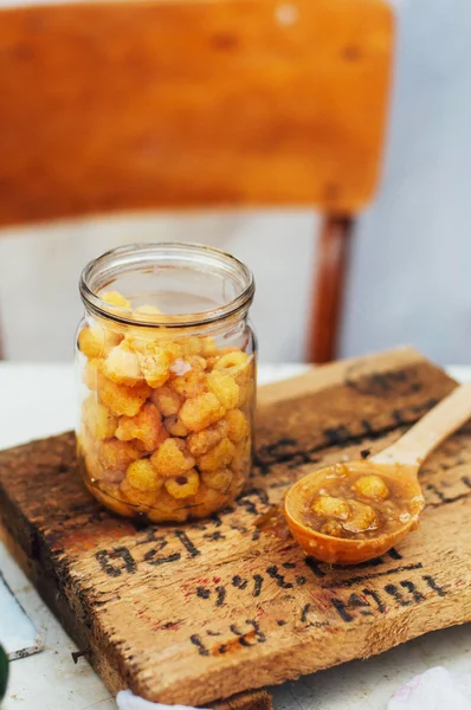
The real-world length of the glass jar neck near [169, 286] comes to approximately 89 millimeters.
Side to side, the width of the spoon bowl near [342, 543] is about 63 millimeters.
Side to side, the width of the glass jar near [166, 379] is about 82 millimeters.
Comparing the jar rim near [161, 257] with the glass jar near [166, 379] by longest dimension, the larger is the glass jar.
